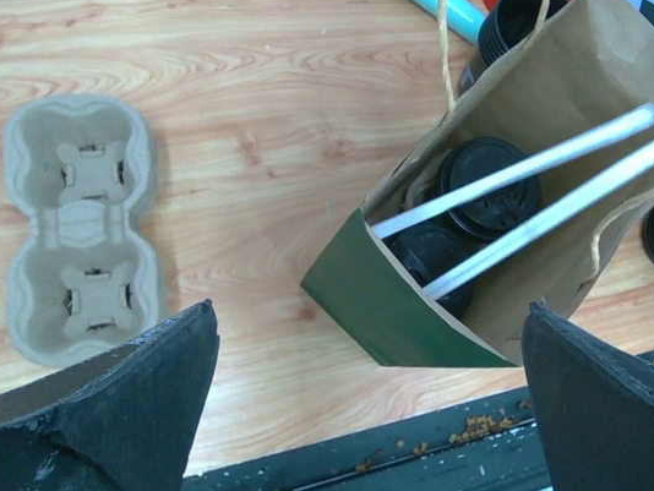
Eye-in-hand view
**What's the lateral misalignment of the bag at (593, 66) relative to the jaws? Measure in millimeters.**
Right by 146 millimeters.

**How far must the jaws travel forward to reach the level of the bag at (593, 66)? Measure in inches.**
9 inches.

